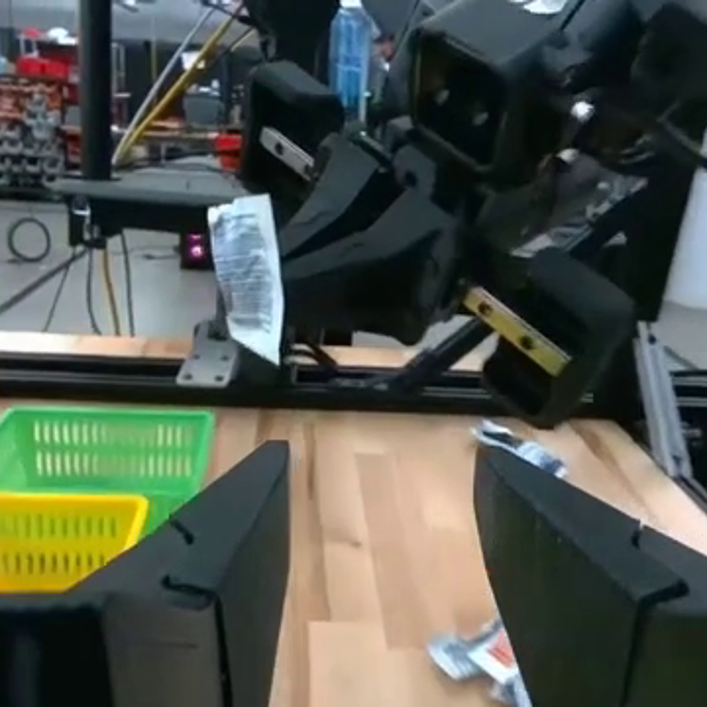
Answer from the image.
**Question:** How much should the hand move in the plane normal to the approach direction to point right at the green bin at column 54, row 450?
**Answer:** 222 mm to the left, then 174 mm down

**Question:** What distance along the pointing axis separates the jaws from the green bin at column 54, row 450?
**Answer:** 331 mm

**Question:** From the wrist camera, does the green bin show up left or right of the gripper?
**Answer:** left

